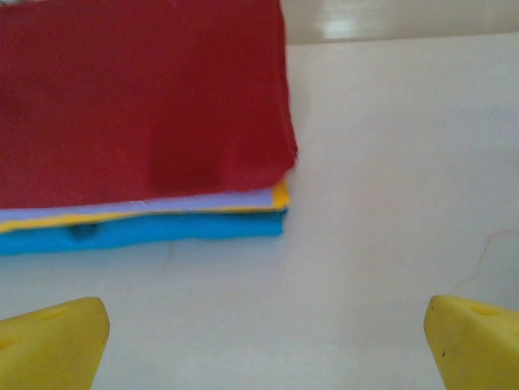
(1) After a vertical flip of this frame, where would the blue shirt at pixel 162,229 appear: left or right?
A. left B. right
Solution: A.
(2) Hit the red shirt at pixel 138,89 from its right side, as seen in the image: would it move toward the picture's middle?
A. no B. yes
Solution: A.
